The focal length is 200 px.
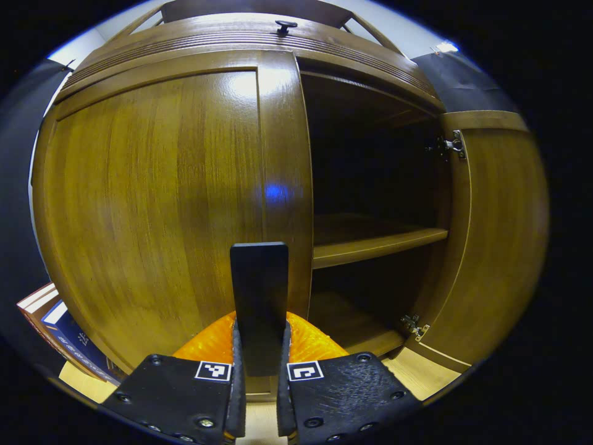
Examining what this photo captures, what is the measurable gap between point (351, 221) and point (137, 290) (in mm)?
337

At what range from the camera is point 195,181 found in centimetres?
12.1

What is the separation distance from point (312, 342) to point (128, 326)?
18.4 centimetres

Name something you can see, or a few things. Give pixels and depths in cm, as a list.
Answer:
- black handle (259, 296): 10.3 cm

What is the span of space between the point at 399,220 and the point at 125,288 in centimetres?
41.7

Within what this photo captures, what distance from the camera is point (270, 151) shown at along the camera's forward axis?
0.13m

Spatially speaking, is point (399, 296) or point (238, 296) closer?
point (238, 296)

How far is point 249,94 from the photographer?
119mm

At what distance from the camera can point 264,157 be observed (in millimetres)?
132

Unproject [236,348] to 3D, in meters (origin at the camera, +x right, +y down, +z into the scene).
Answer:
(-0.028, 0.075, 0.080)

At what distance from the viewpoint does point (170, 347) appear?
0.444 ft

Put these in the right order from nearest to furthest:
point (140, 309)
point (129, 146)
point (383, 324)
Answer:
1. point (129, 146)
2. point (140, 309)
3. point (383, 324)

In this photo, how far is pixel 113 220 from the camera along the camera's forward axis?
4.07 inches

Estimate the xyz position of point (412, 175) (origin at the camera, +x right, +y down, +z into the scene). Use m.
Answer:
(0.209, -0.091, 0.297)

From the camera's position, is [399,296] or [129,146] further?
[399,296]

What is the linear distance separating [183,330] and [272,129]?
0.695 ft

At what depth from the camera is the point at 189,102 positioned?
0.11 meters

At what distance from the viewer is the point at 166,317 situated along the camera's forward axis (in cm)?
13.0
